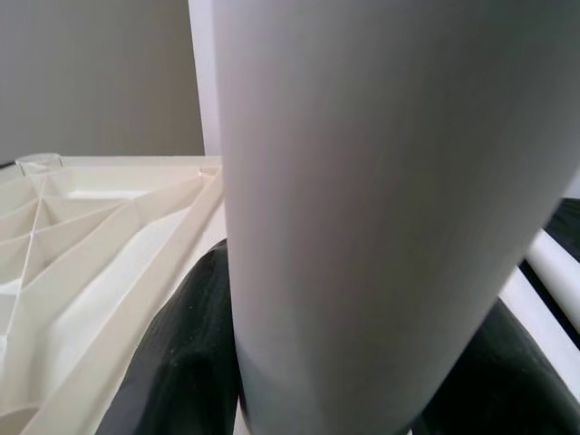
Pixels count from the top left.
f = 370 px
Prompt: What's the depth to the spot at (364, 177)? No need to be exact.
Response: 5 centimeters or so.

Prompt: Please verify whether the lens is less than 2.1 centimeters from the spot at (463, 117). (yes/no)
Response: No

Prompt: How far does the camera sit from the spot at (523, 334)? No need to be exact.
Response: Estimated at 6 centimeters.

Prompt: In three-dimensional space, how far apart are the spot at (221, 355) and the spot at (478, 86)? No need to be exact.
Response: About 5 centimeters.

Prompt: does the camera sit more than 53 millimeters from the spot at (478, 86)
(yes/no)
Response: No

